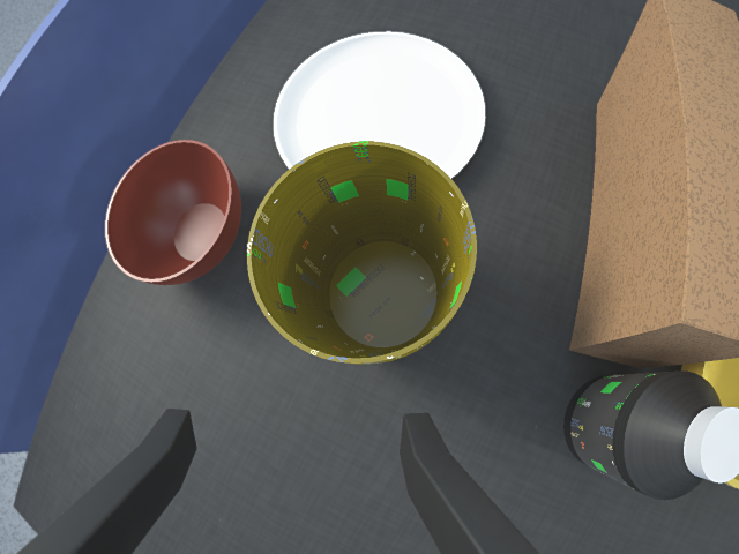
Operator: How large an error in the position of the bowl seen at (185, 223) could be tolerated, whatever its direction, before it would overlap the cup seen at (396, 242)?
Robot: about 5.1cm
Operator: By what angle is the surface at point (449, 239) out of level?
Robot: about 84°
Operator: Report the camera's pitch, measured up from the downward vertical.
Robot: about 15°
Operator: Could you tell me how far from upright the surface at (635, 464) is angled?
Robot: about 34°
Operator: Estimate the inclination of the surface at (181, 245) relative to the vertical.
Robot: about 89°
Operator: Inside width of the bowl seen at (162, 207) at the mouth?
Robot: about 10.1cm
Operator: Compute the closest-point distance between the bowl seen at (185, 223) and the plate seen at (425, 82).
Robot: about 4.1cm
